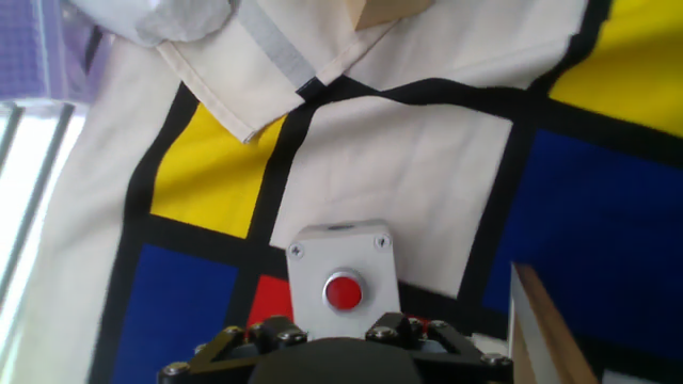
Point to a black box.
I can't find the black box in this picture.

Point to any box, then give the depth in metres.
(342, 280), 0.32m

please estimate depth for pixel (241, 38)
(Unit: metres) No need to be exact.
around 0.39m

